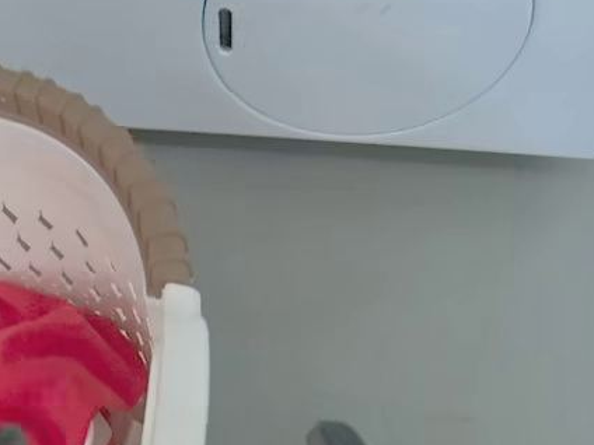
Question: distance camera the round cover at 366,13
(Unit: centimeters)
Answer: It's 25.9 centimeters away.

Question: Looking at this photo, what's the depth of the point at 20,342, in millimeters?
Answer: Around 179 millimeters.

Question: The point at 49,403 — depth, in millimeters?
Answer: I'd estimate 165 millimeters.

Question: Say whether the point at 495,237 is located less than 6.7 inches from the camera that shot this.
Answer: No.

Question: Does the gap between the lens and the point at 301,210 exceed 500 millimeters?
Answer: No.

